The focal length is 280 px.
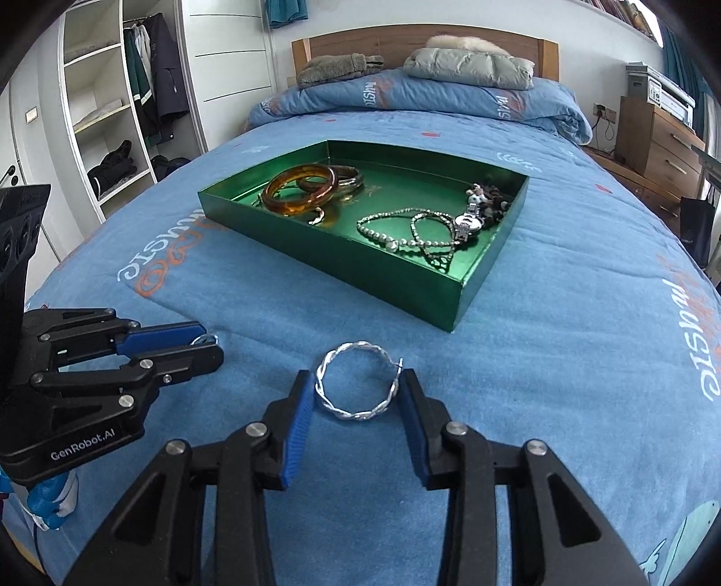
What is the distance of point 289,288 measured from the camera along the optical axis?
6.89 inches

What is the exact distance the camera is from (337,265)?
0.554 ft

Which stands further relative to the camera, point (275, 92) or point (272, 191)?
point (275, 92)

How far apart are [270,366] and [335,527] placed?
84 millimetres

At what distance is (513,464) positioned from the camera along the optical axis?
6.2cm

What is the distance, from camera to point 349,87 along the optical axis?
917 mm

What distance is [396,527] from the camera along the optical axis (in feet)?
0.256

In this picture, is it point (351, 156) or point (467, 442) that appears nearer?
point (467, 442)

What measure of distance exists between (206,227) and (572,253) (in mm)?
364

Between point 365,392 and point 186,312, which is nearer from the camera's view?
point 365,392

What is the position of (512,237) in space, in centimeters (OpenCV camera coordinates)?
(12.9, -5.5, 20.1)

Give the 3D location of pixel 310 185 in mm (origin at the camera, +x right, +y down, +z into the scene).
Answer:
(-48, -121, 264)

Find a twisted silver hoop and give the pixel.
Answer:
(355, 387)

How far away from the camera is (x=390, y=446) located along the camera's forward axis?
10.2 cm

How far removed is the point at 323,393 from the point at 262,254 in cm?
13.2

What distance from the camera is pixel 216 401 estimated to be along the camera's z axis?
0.398ft

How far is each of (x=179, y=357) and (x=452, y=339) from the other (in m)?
0.142

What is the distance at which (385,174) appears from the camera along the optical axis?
1.021 ft

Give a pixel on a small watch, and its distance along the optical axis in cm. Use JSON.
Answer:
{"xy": [464, 222], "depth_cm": 19.7}
